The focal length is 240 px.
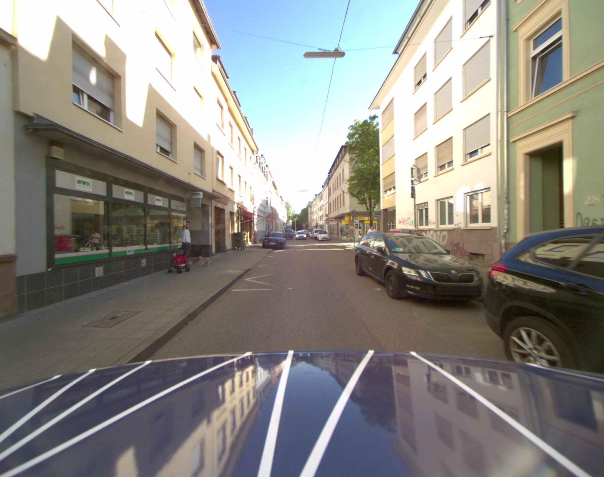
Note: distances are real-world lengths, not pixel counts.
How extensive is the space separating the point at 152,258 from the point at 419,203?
1319cm

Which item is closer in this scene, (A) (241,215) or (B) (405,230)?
(B) (405,230)

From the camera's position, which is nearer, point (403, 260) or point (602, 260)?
point (602, 260)

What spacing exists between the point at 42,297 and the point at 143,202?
3719 millimetres

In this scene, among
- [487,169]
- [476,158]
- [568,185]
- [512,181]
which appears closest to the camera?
[568,185]

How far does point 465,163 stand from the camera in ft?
32.5

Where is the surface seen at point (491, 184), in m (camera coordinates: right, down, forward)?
(6.63, -1.90, 8.64)

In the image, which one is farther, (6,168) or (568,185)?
(568,185)

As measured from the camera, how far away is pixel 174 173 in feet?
29.2

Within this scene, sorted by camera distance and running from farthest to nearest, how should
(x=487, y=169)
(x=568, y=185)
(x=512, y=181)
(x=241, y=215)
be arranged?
(x=241, y=215) → (x=487, y=169) → (x=512, y=181) → (x=568, y=185)

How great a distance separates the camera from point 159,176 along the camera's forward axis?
7061mm

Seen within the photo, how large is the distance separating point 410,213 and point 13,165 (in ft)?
52.1

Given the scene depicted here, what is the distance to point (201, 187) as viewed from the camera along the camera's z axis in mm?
11456

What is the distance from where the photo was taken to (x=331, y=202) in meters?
47.8

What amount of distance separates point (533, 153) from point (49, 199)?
12052mm

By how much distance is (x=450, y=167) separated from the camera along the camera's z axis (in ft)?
36.5

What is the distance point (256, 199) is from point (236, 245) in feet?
38.8

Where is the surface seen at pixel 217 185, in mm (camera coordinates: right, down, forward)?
(-5037, -3146, 13743)

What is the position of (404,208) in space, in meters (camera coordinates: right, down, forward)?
(6.50, -1.96, 15.51)

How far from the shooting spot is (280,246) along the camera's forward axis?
64.5 feet

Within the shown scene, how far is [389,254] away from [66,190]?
23.7ft

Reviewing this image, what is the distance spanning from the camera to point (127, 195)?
6461 mm

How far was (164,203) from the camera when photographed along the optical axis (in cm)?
839
